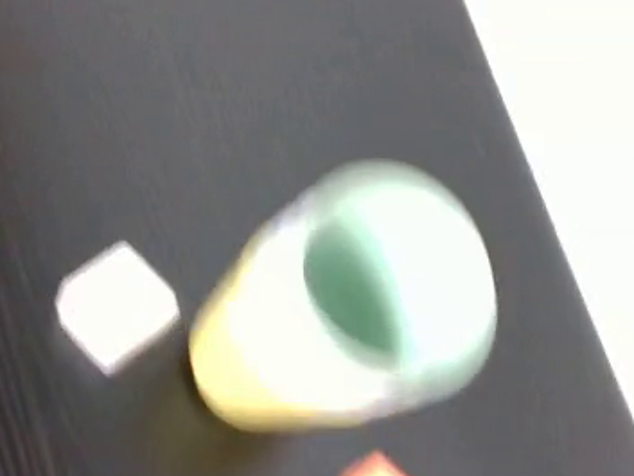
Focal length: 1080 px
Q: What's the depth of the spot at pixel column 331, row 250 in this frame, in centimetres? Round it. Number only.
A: 41
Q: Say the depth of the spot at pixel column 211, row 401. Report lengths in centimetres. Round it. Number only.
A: 48
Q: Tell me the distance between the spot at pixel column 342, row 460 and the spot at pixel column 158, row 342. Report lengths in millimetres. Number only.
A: 101
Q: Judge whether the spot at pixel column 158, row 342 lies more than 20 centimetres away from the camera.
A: yes
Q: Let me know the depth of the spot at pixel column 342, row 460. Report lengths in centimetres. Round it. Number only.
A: 50
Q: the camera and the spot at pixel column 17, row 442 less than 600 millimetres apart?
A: yes
